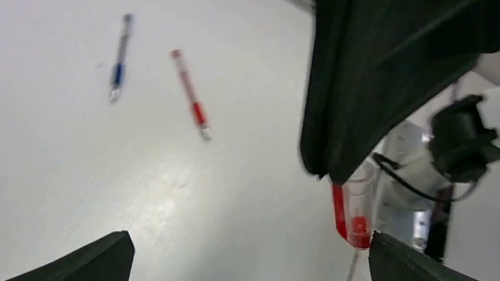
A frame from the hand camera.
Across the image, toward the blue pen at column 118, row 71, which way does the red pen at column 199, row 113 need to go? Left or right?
left

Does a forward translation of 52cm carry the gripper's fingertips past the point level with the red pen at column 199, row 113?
Yes.

